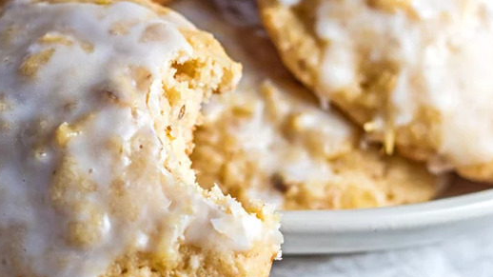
1. The round cookie at 286,128 is less than 53 cm from camera, true?
yes
2. Estimate depth: pixel 464,150.
25.0 cm
3. Next, the distance between pixel 80,55 and the round cookie at 286,128.
4.8 cm
